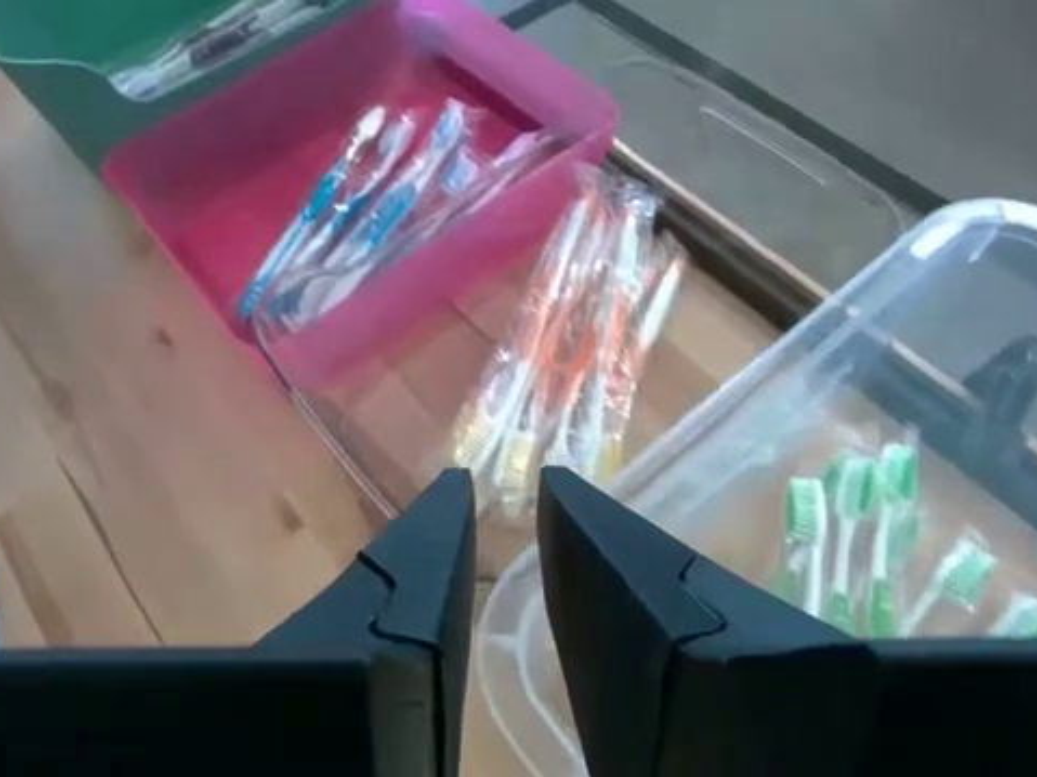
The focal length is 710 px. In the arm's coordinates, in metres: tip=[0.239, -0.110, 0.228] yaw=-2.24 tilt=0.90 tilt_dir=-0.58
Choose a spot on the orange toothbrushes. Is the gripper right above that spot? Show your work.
Orange toothbrushes: at (566, 325)
Going straight down, the gripper lands at: (533, 631)
Offset right in the picture ≈ 0.025 m
Offset up in the picture ≈ 0.173 m
Picture right, in the arm's axes = (cos(yaw), sin(yaw)) = (cos(-2.24), sin(-2.24)) = (-0.620, -0.784)
Picture up, in the arm's axes = (-sin(yaw), cos(yaw)) = (0.784, -0.620)
Move = offset right * picture right + offset up * picture up = 0.025 * (-0.620, -0.784) + 0.173 * (0.784, -0.620) = (0.120, -0.127) m
Goal = tip + move = (0.239, -0.110) + (0.120, -0.127) = (0.359, -0.237) m
Length of the move = sqrt(0.120^2 + (-0.127)^2) = 0.175 m
Lined up (within 0.02 m)? 0.175 >= 0.02, so no
